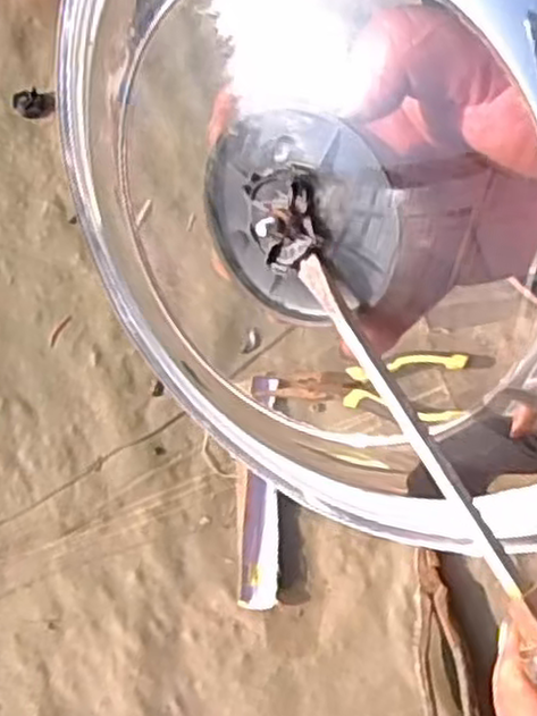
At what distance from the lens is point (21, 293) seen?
0.830m

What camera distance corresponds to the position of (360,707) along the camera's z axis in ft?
2.352

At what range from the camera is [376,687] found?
716 millimetres

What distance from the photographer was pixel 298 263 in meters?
0.255

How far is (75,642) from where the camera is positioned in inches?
29.83

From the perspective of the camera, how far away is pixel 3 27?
898 mm

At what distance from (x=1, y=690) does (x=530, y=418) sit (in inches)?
24.76

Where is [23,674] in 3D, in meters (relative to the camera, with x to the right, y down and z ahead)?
(-0.208, 0.271, 0.757)

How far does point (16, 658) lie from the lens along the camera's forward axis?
2.494 feet

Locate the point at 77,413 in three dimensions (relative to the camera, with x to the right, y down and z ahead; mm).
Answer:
(-175, 50, 801)

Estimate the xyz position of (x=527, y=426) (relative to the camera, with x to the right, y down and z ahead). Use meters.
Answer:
(0.089, 0.023, 0.279)

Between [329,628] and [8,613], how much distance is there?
0.927 feet

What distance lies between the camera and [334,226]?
0.816ft

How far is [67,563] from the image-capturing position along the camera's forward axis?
30.32 inches
